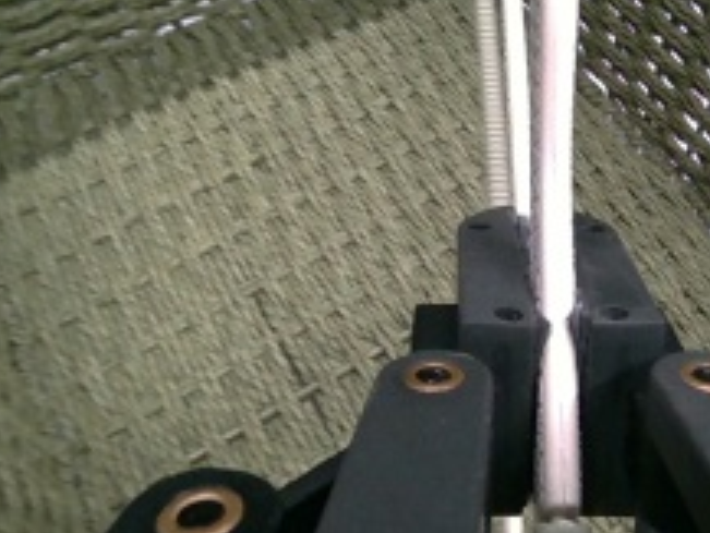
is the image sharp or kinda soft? It's fairly soft and low-res, with the pale strip looking overexposed.
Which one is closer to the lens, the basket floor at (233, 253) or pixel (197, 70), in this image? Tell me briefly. The basket floor at (233, 253) is in front.
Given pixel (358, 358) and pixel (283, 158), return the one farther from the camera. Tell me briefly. Looks like pixel (283, 158).
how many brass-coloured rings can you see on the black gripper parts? There are three, with one partly cut off at the right edge.
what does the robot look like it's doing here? Gripping a thin, pale strip or cord
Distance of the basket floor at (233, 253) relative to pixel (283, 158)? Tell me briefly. About 47 millimeters apart.
